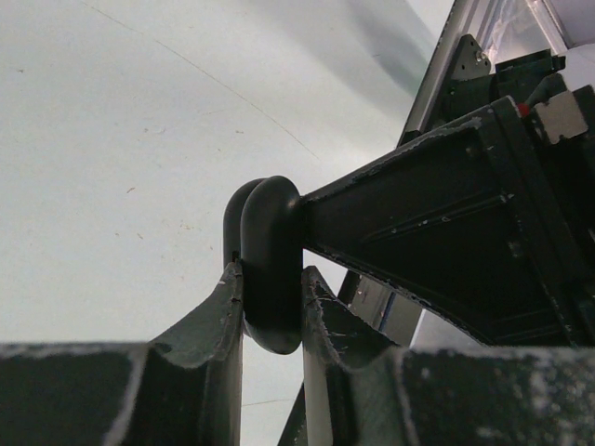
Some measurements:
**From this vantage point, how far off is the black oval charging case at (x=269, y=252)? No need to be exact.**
Somewhere near 0.14 meters.

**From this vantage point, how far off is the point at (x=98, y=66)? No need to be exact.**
Somewhere near 0.29 meters.

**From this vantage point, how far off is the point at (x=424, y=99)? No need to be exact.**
Somewhere near 0.51 meters.

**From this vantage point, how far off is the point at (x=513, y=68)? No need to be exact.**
Somewhere near 0.43 meters.

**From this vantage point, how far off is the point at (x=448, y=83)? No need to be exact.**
Somewhere near 0.52 meters.

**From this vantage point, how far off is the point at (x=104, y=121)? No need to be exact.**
Somewhere near 0.30 meters.

